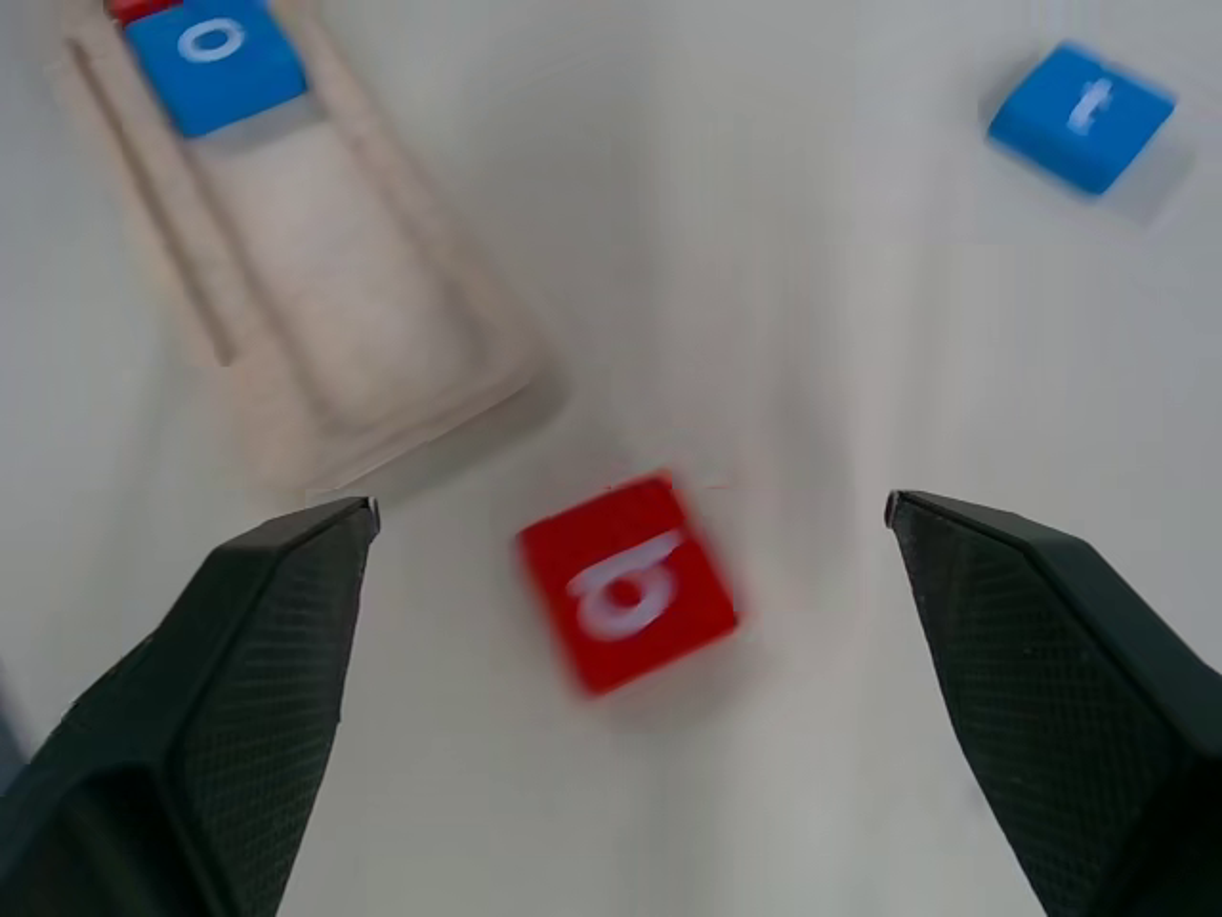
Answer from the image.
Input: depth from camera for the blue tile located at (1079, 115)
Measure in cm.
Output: 18.7 centimetres
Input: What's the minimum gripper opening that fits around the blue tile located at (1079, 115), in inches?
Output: 1.3 inches
